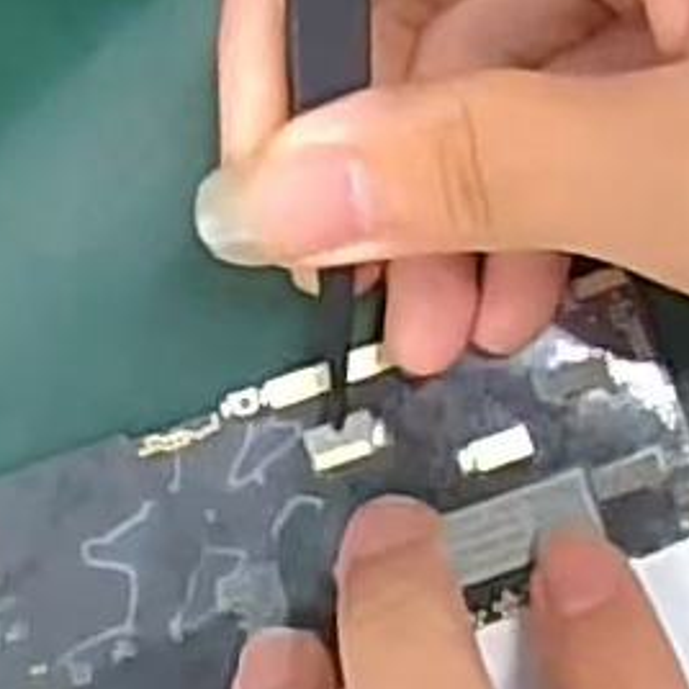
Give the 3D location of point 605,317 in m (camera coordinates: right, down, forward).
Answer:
(0.038, -0.004, 0.230)

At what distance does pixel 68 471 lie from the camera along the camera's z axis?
231 mm

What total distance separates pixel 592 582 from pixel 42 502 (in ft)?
0.260

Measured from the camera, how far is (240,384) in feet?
0.760

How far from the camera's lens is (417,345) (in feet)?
0.728

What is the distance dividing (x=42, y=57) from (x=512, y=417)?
8.7 centimetres

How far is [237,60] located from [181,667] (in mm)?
87

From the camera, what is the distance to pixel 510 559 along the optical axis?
8.95 inches

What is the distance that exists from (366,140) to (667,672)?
0.080 metres

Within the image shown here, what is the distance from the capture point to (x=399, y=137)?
19.0 cm

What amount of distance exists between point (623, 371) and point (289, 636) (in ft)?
0.199

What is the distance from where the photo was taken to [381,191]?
19.1cm

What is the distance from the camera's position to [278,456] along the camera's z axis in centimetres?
23.1

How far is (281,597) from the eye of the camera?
22.8 centimetres

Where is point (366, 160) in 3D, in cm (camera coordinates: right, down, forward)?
(0.3, -2.2, 19.1)

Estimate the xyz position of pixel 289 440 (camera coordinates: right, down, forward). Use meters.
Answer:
(-0.008, 0.014, 0.231)

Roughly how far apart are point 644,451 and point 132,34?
96 mm

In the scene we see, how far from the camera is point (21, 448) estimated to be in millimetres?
231
